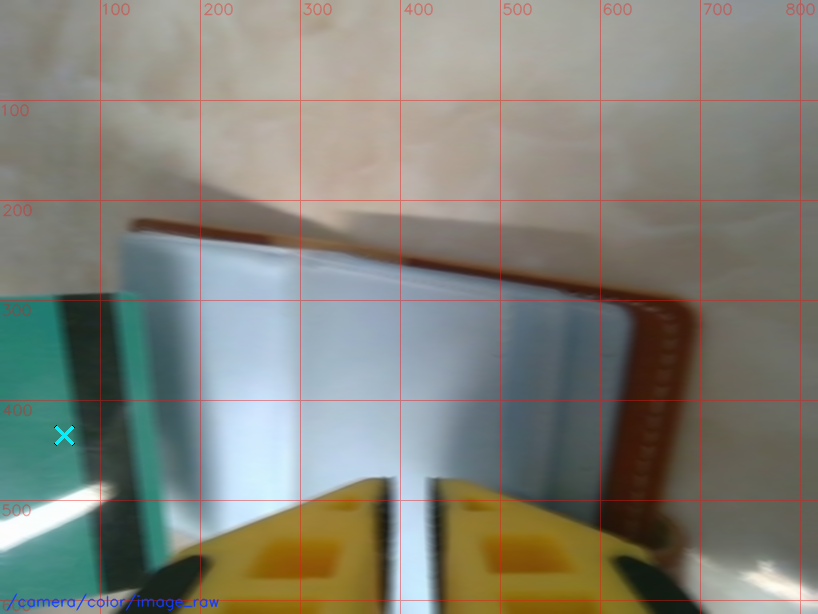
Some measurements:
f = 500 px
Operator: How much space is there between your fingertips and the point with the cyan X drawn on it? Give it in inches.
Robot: 3.7 inches
